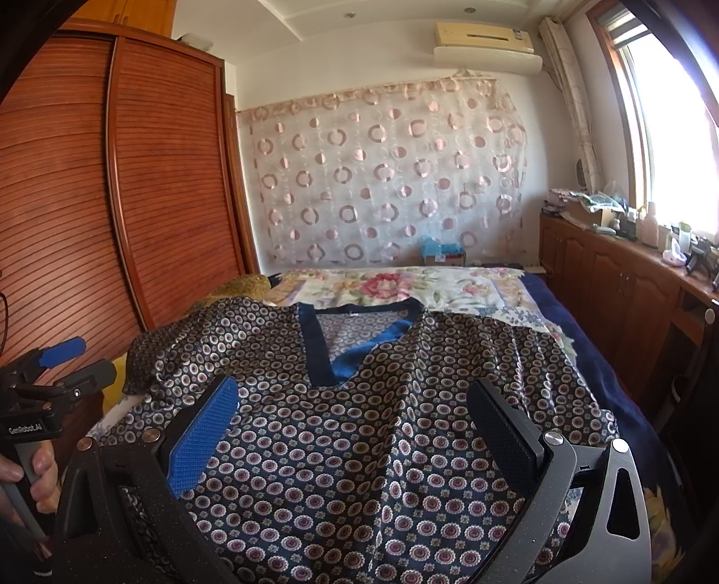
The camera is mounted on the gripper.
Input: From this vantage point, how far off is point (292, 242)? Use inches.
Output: 91.4 in
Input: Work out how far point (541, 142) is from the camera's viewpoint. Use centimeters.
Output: 155.3 cm
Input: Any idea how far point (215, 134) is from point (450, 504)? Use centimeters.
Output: 157.6 cm
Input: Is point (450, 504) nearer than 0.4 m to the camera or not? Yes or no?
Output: yes
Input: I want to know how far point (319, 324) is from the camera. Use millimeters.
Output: 511 mm
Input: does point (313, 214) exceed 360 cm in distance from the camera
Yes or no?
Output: no
